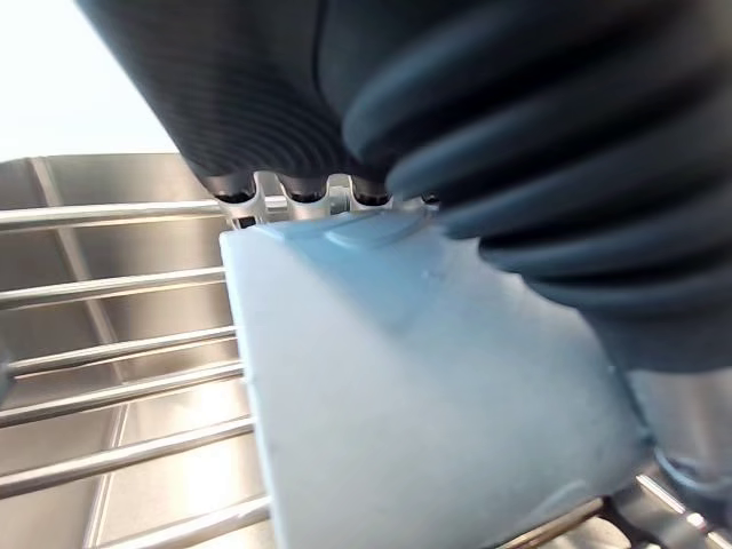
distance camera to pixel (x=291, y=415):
2.9 in
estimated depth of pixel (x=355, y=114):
2.4 in
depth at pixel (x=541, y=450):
2.8 in
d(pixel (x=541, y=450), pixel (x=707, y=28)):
2.9 in
